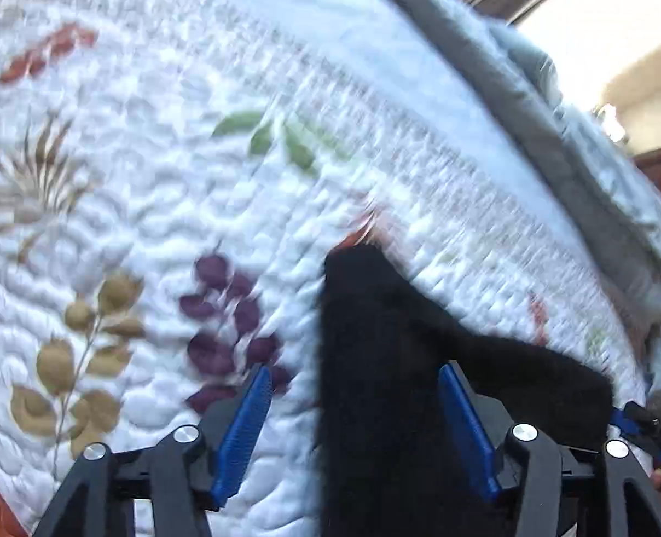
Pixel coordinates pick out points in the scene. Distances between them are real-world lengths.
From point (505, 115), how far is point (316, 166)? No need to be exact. I'd say 665 mm.
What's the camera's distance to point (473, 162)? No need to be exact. 446 mm or so.
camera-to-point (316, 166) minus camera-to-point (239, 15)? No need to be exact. Estimated -41 mm.
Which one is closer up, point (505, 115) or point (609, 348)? Point (609, 348), I think.
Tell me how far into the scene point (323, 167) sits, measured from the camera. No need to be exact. It's about 247 mm away.
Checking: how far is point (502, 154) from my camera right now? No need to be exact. That's 553 mm.
